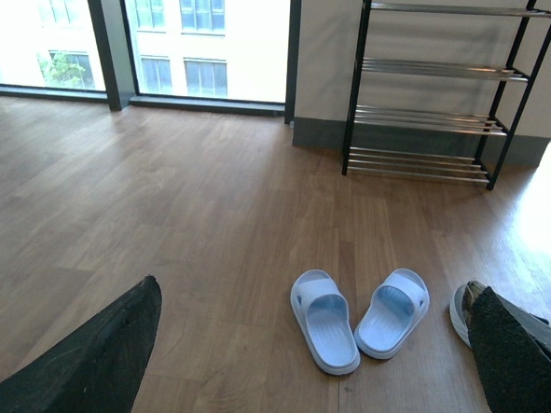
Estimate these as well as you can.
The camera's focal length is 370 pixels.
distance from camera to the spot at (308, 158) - 1.389 meters
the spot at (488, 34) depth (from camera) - 1.186 meters
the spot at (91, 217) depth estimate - 1.043 meters
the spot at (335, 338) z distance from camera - 0.684 meters
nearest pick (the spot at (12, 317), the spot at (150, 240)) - the spot at (12, 317)
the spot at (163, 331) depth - 0.717 meters
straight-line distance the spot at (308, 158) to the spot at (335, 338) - 0.823 meters
